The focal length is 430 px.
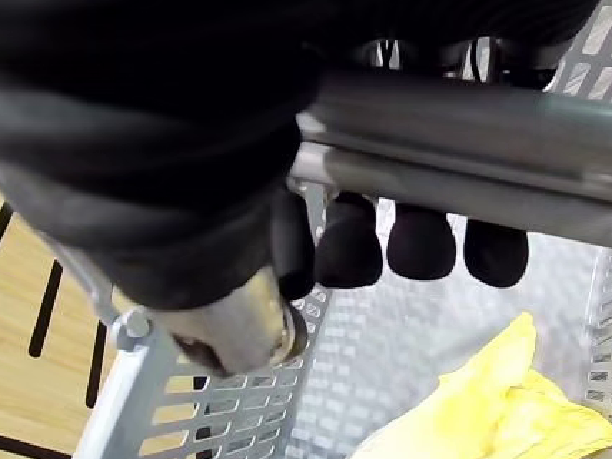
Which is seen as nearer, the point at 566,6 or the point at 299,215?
the point at 566,6

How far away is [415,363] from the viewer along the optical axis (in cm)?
32.9

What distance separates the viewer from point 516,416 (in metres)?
0.256

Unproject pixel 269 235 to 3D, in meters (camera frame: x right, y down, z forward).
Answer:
(-0.006, 0.001, 0.074)

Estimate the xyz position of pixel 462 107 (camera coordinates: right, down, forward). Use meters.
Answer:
(0.030, -0.023, 0.081)

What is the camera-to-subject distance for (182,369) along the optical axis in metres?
0.228

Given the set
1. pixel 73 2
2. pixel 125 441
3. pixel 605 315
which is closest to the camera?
pixel 73 2

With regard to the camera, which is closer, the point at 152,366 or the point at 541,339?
the point at 152,366

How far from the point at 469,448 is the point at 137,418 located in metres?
0.193

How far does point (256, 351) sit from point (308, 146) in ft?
0.156

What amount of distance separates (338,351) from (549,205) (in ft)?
0.945

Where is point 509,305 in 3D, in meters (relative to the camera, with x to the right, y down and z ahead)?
(0.158, 0.059, 0.321)

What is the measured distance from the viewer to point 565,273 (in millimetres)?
316

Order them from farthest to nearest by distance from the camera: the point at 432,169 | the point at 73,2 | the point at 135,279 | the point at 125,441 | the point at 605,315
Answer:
1. the point at 605,315
2. the point at 125,441
3. the point at 432,169
4. the point at 135,279
5. the point at 73,2

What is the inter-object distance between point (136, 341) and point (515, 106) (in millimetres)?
189

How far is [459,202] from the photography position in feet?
0.306

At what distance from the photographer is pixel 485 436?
25.8 centimetres

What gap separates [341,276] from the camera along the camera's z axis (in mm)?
118

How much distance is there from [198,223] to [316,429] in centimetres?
32.0

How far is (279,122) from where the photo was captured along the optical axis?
2.31 inches

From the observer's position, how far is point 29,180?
5.6 cm

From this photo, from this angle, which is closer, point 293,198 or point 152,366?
point 293,198
